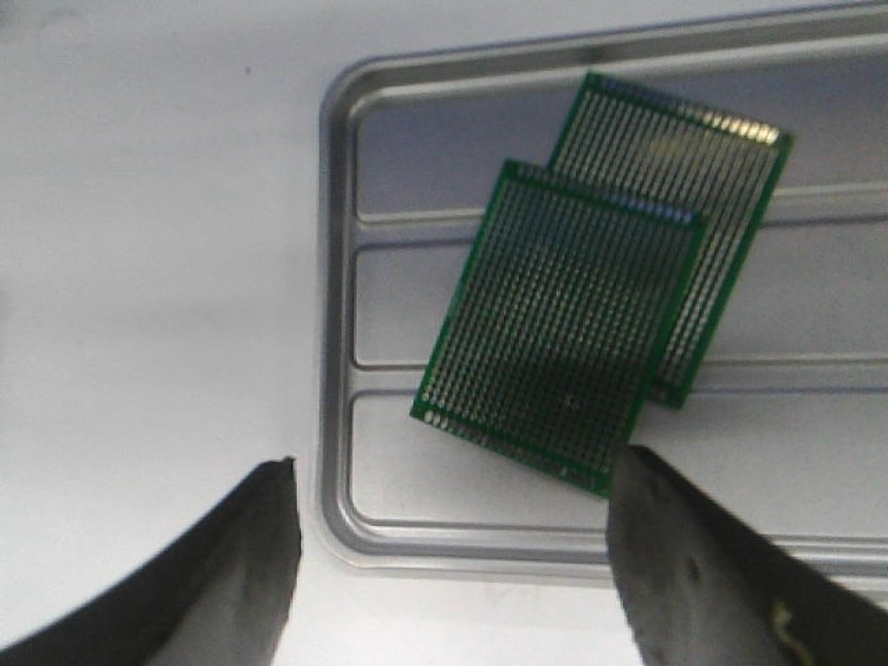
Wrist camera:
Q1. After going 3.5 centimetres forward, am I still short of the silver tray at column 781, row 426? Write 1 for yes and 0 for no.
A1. 1

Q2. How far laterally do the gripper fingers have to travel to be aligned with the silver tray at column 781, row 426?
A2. Right by 3.4 inches.

